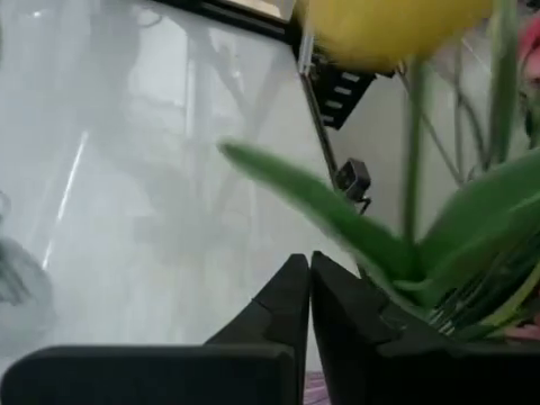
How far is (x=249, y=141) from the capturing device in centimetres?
55.6

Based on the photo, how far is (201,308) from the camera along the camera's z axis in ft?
1.211

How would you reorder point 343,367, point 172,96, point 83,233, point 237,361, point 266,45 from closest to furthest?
point 237,361 < point 343,367 < point 83,233 < point 172,96 < point 266,45

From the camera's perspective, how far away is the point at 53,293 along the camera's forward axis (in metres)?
0.327

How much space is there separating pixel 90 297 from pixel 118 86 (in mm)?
316

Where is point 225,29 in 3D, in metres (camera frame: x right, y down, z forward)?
(-0.089, -0.348, 0.737)

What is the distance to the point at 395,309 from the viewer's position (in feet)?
0.231

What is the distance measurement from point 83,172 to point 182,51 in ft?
1.062

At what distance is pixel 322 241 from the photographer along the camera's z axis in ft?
1.599

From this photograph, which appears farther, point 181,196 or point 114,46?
point 114,46

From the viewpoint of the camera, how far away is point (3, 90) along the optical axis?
1.441 ft

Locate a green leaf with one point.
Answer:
[342, 214]

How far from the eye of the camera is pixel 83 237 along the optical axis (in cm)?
36.7

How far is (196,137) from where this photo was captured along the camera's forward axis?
0.517 m

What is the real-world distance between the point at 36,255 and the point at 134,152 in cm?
17.1

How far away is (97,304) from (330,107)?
0.780 m

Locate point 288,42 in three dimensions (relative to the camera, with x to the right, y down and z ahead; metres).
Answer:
(0.041, -0.354, 0.806)

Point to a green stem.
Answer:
[413,169]

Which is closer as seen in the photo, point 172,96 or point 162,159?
point 162,159
